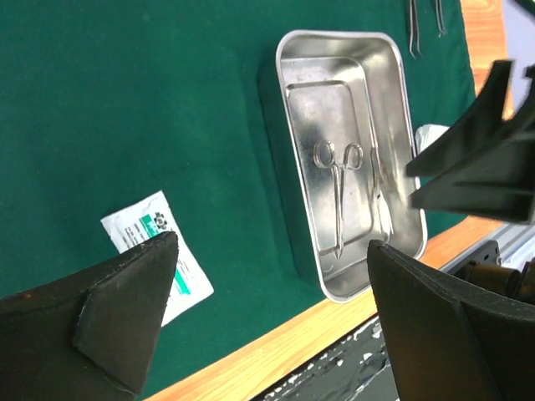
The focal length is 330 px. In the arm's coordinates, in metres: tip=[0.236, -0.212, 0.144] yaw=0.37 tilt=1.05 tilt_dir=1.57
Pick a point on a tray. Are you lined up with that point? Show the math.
Tray: pixel (340, 113)
Where the gripper would land if it went straight down: (185, 233)
Offset right in the picture ~ 0.161 m
Offset up in the picture ~ 0.130 m
Picture right, in the arm's axes = (cos(yaw), sin(yaw)) = (cos(0.37), sin(0.37)) = (0.932, 0.362)
Picture up, in the arm's axes = (-sin(yaw), cos(yaw)) = (-0.362, 0.932)
Move = offset right * picture right + offset up * picture up = 0.161 * (0.932, 0.362) + 0.130 * (-0.362, 0.932) = (0.103, 0.179) m
Target = tip + move = (0.236, -0.212) + (0.103, 0.179) = (0.339, -0.033) m
Length of the move = sqrt(0.103**2 + 0.179**2) = 0.207 m
Lined up (within 0.02 m)? 0.207 >= 0.02, so no
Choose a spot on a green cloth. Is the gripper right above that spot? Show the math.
Green cloth: pixel (129, 98)
Where the gripper would land if it went straight down: (185, 233)
Offset right in the picture ~ -0.048 m
Offset up in the picture ~ 0.098 m
Picture right, in the arm's axes = (cos(yaw), sin(yaw)) = (cos(0.37), sin(0.37)) = (0.932, 0.362)
Picture up, in the arm's axes = (-sin(yaw), cos(yaw)) = (-0.362, 0.932)
Move = offset right * picture right + offset up * picture up = -0.048 * (0.932, 0.362) + 0.098 * (-0.362, 0.932) = (-0.080, 0.074) m
Target = tip + move = (0.236, -0.212) + (-0.080, 0.074) = (0.156, -0.138) m
Length of the move = sqrt((-0.080)**2 + 0.074**2) = 0.109 m
Lined up (within 0.02 m)? 0.109 >= 0.02, so no
